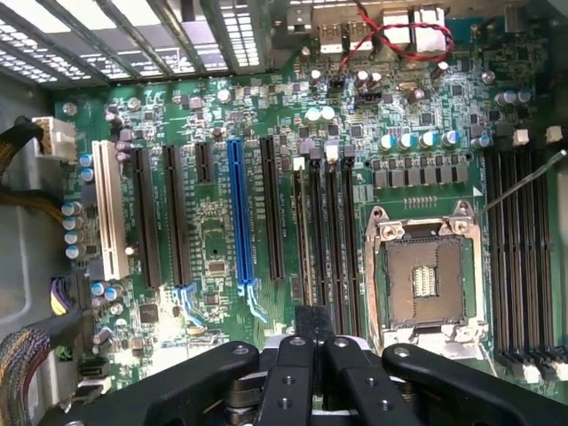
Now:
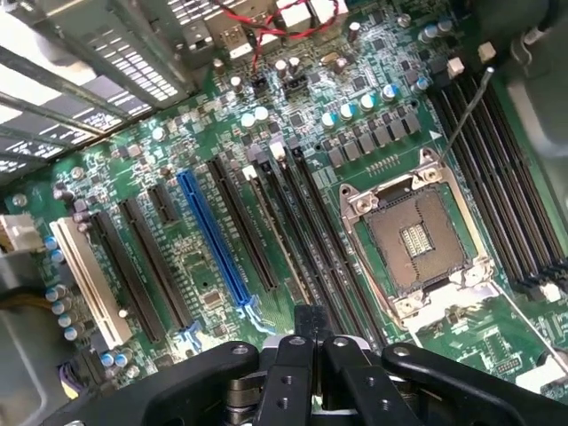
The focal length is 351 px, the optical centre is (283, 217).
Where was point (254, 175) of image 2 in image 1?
[303, 167]
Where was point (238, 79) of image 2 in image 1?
[318, 73]
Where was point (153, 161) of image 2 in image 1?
[210, 119]
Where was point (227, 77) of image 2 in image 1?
[307, 68]
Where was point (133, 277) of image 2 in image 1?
[151, 220]
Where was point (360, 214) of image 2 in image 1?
[383, 239]
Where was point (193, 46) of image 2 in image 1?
[292, 28]
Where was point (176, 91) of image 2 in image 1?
[257, 63]
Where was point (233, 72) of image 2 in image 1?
[315, 65]
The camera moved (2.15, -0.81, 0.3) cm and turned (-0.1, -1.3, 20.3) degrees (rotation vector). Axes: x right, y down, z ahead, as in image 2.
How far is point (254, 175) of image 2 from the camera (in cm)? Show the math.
In image 1: (303, 167)
Lens distortion: small
Corrected for the turn = (303, 167) rotated by (0.1, 1.3, -20.3) degrees = (292, 161)
Shift in x = 292 − 254 = 38 px
Pixels from centre = 292 − 283 = 9 px
Depth = (focal length × move right − pixels from centre × move ahead) ÷ shift = (351 × 2.15 − 9 × 0.3) ÷ 38 = (754.65 − 2.7) ÷ 38 = 751.95 ÷ 38 = 19.8 cm
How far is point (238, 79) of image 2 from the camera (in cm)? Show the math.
In image 1: (318, 73)
Lens distortion: small
Corrected for the turn = (318, 73) rotated by (0.1, 1.3, -20.3) degrees = (274, 68)
Shift in x = 274 − 238 = 36 px
Pixels from centre = 274 − 283 = -9 px
Depth = (focal length × move right − pixels from centre × move ahead) ÷ shift = (351 × 2.15 − (-9) × 0.3) ÷ 36 = (754.65 − (-2.7)) ÷ 36 = 757.35 ÷ 36 = 21.0 cm
